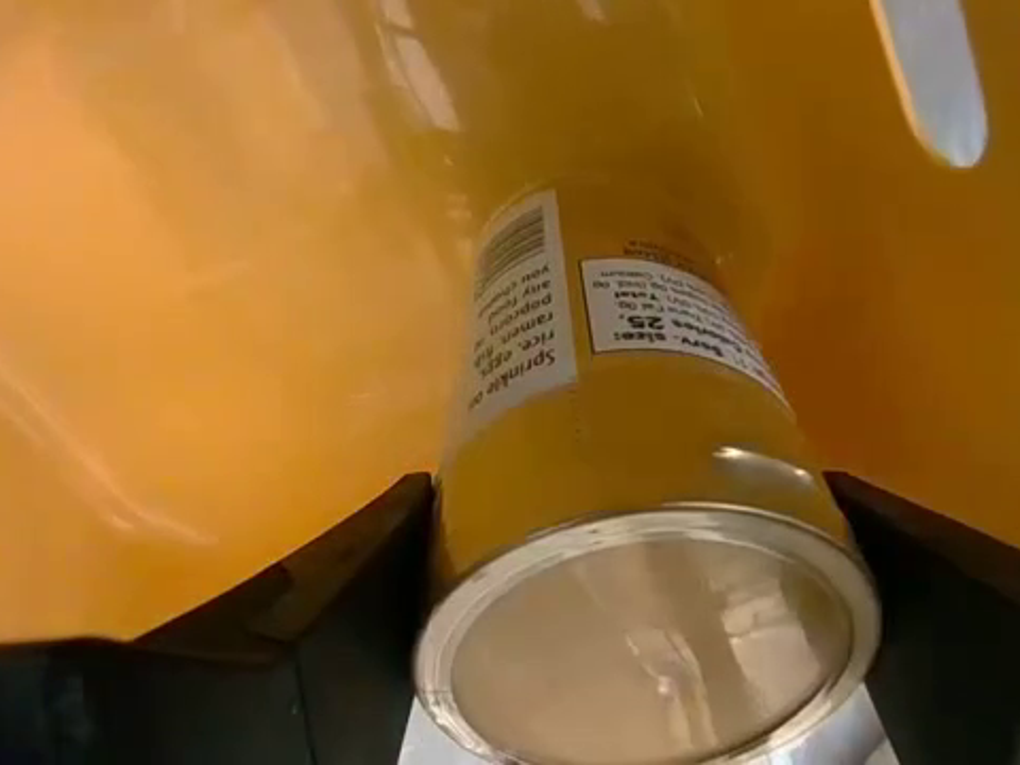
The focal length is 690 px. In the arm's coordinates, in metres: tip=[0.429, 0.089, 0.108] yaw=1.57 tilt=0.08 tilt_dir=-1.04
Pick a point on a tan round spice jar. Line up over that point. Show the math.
Tan round spice jar: at (625, 426)
Going straight down, the gripper lands at: (631, 501)
Error right in the picture ≈ -0.002 m
Error up in the picture ≈ 0.023 m
Picture right, in the arm's axes = (cos(yaw), sin(yaw)) = (cos(1.57), sin(1.57)) = (0.001, 1.000)
Picture up, in the arm's axes = (-sin(yaw), cos(yaw)) = (-1.000, 0.001)
Move = error right × picture right + error up × picture up = -0.002 × (0.001, 1.000) + 0.023 × (-1.000, 0.001) = (-0.023, -0.002) m
Target = tip + move = (0.429, 0.089) + (-0.023, -0.002) = (0.406, 0.087) m
Length of the move = √((-0.023)² + (-0.002)²) = 0.023 m
Lined up before moving (within 0.02 m)? 0.023 ≥ 0.02, so no
